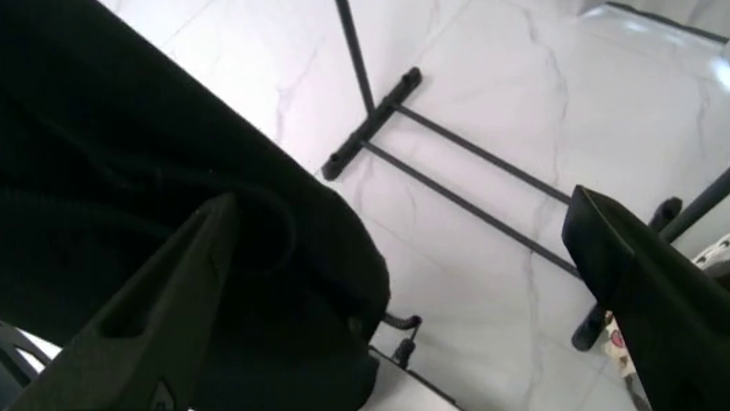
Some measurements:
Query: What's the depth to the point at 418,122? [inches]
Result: Around 47.4 in.
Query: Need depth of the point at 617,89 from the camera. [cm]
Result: Around 114.4 cm.
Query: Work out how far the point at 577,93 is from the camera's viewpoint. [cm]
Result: Around 116.2 cm.
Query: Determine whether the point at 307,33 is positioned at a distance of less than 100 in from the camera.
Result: Yes.
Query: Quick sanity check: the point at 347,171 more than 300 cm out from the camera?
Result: No.
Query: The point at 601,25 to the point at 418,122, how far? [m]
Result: Around 0.595 m.
